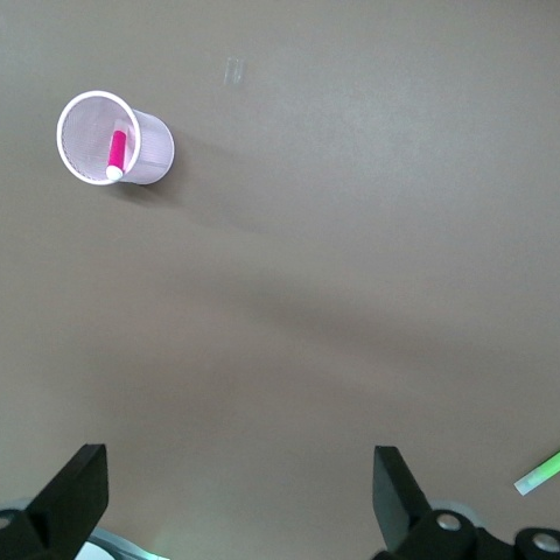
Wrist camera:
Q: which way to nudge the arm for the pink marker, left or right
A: Pretty sure it's left.
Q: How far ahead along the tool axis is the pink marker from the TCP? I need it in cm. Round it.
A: Close to 29 centimeters.
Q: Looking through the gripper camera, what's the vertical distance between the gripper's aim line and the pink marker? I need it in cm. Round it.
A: A correction of 15 centimeters up.
